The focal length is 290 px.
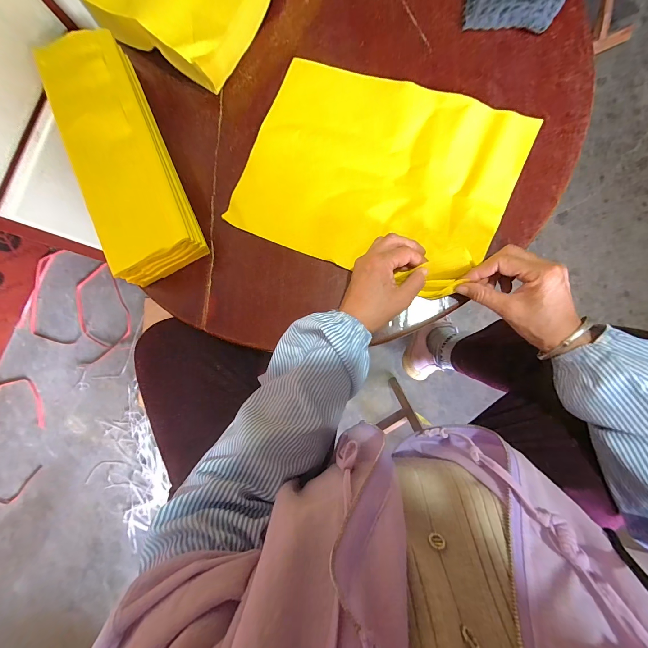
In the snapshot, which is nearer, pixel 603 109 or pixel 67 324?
pixel 603 109

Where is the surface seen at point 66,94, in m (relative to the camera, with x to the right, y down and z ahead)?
(-0.349, -0.311, 0.397)

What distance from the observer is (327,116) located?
1.382 ft

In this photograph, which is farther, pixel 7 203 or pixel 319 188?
pixel 7 203

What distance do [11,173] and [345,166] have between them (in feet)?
1.874

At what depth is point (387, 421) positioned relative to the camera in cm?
76.8

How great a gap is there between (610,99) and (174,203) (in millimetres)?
1207

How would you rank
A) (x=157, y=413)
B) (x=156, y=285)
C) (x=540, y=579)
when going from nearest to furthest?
1. (x=540, y=579)
2. (x=157, y=413)
3. (x=156, y=285)

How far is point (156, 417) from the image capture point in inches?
15.94

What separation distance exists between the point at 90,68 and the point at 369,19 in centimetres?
39.9

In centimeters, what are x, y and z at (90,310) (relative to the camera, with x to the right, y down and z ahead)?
(-82.5, -4.9, 103.6)

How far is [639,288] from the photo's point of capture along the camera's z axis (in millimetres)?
810

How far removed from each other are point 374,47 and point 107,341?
113.0 cm

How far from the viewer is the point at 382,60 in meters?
0.414

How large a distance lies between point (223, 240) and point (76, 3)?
0.483 m

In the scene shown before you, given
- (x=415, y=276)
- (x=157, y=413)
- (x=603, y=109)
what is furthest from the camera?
(x=603, y=109)

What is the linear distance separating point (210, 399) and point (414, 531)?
1.021ft

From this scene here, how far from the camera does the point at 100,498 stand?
977mm

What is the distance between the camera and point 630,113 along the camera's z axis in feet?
2.714

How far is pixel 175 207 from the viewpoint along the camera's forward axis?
0.390 meters

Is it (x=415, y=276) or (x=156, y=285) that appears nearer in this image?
(x=415, y=276)

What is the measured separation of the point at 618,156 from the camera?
0.822 metres

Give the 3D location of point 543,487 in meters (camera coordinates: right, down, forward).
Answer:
(0.160, 0.119, 0.214)
